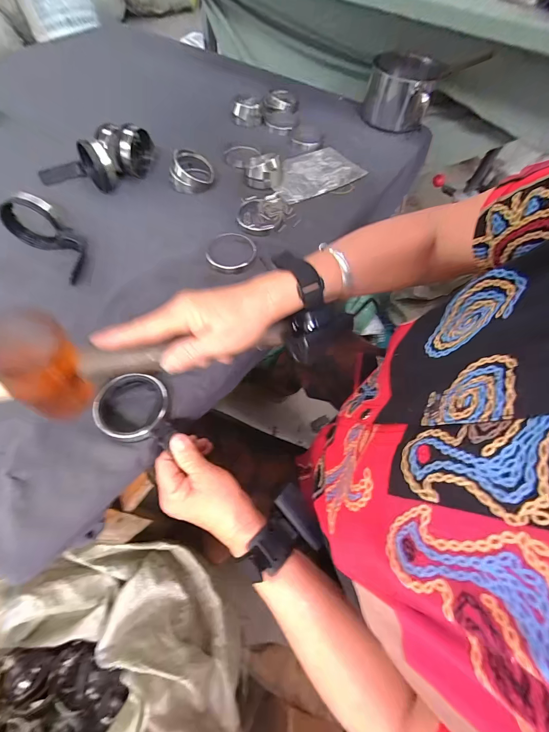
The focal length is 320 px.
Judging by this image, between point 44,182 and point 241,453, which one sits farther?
point 44,182

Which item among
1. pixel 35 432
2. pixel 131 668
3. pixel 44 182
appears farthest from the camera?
pixel 44 182

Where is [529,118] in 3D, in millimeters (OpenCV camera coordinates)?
(542, -526, 669)

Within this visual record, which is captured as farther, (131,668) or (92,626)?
(92,626)

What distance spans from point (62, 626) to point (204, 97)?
3.918 feet

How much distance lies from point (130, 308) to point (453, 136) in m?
0.789

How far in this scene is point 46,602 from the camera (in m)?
0.426

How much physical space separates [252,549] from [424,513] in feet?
0.549

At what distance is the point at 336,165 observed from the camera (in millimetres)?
580

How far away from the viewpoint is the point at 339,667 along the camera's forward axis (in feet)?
0.836

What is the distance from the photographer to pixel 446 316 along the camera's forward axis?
0.260 m

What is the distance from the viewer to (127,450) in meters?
0.324

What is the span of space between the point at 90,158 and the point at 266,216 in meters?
0.279

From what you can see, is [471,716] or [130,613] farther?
[130,613]

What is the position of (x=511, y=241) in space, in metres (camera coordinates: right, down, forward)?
(0.183, -0.096, 0.243)

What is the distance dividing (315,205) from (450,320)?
1.203 ft

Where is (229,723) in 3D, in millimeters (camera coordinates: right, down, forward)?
(-67, 531, 469)

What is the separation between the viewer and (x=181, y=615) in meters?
0.470

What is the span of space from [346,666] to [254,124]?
83.1 cm

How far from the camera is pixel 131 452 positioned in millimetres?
325

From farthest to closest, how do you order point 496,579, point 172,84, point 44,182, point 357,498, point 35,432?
point 172,84, point 44,182, point 35,432, point 357,498, point 496,579

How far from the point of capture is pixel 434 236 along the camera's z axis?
307 millimetres

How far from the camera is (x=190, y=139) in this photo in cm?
104.3
